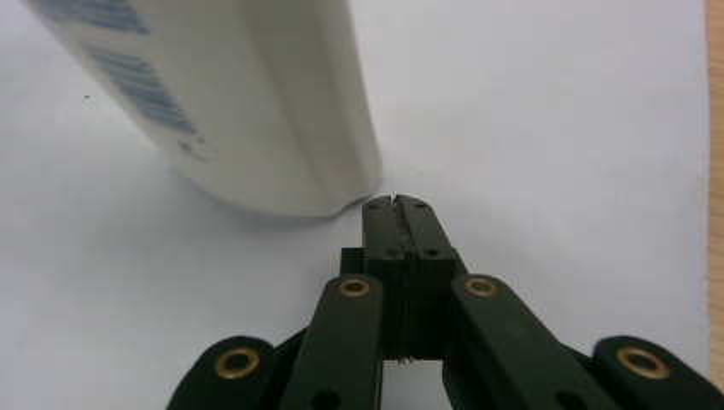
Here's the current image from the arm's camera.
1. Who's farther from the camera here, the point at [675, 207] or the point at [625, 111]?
point at [625, 111]
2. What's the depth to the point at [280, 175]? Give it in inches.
4.7
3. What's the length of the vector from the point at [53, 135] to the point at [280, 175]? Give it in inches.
5.8
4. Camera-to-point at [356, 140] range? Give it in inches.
4.7
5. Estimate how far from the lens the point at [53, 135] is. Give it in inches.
7.3
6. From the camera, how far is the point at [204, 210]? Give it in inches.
6.1
